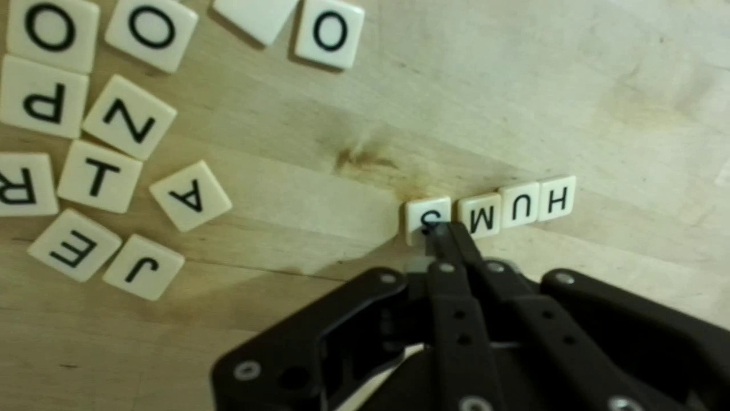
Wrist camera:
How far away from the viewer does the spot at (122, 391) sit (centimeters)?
I'd estimate 15.8 cm.
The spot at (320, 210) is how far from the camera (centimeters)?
Roughly 15.4 cm from the viewpoint.
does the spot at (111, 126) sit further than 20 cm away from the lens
No.
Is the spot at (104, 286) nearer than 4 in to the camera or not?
No.
